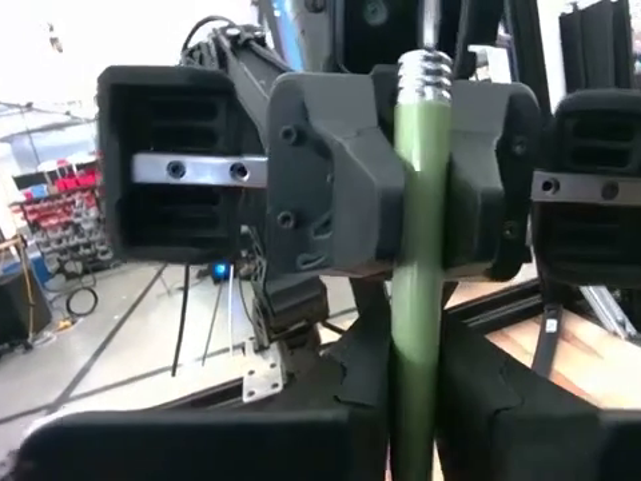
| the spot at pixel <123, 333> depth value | 3.484 m |
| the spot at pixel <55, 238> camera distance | 4.731 m |
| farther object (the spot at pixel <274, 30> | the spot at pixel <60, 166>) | The spot at pixel <60, 166> |
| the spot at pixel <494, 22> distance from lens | 0.153 m |
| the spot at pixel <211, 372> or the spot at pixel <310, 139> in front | The spot at pixel <310, 139> |
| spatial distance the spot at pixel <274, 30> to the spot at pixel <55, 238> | 4.751 m |
